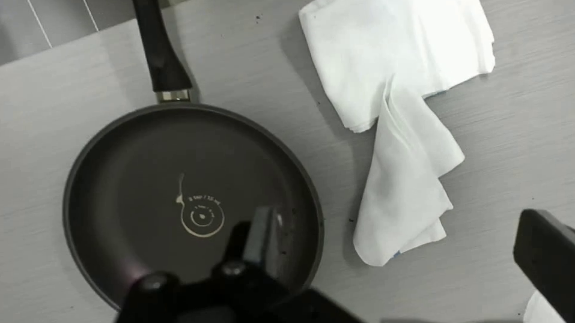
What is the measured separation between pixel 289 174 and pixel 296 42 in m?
0.158

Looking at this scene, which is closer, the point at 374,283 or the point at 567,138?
the point at 567,138

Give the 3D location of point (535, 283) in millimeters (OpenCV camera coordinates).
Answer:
(83, 41, 142)

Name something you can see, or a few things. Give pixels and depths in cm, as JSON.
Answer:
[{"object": "dark frying pan", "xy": [167, 155], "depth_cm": 56.8}]

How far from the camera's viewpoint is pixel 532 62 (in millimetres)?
501

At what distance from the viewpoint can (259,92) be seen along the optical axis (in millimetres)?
537

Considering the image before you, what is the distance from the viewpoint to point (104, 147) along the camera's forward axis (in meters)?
0.546

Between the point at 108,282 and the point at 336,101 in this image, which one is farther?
the point at 108,282

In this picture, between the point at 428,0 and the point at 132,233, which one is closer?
the point at 428,0

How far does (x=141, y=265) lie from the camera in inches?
24.56

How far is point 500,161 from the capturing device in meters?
0.538

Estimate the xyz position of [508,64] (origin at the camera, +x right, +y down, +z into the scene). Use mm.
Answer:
(257, -113, 504)

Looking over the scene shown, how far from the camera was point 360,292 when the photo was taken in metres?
0.616

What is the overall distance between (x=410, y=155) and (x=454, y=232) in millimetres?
149

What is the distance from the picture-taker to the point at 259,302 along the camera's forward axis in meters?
0.100

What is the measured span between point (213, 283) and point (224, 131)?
44.2 centimetres

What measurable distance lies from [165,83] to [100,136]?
10.3 centimetres

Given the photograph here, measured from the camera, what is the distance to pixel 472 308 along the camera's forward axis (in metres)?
0.610
